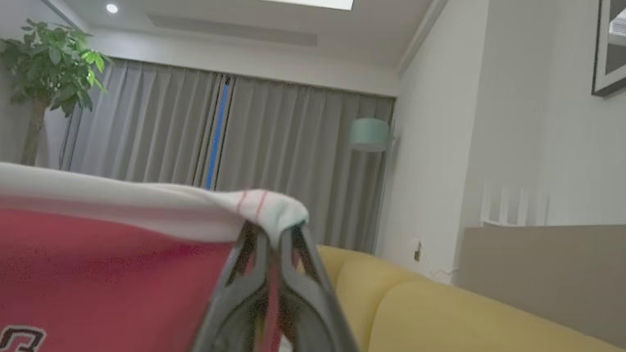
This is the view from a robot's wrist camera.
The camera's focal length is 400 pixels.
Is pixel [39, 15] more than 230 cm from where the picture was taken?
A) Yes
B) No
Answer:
A
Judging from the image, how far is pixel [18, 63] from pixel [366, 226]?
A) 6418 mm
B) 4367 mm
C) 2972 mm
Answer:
C
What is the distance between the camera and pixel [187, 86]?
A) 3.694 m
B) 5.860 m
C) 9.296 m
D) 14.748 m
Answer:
A
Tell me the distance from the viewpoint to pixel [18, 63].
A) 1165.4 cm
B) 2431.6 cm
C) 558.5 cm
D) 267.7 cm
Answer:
D
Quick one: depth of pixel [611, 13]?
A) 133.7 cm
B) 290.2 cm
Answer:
A
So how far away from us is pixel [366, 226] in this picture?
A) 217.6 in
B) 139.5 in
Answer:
B
